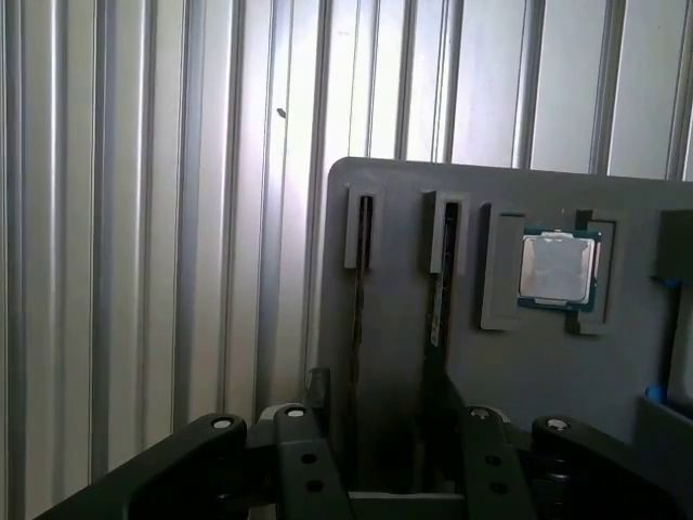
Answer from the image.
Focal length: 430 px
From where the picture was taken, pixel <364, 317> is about 20.2 cm away.
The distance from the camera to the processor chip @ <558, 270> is 19.6 cm.
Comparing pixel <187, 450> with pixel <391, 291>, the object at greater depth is pixel <391, 291>.
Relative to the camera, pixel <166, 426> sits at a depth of 21.2 cm.
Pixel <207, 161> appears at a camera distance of 20.2 cm.
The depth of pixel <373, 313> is 20.2 cm.
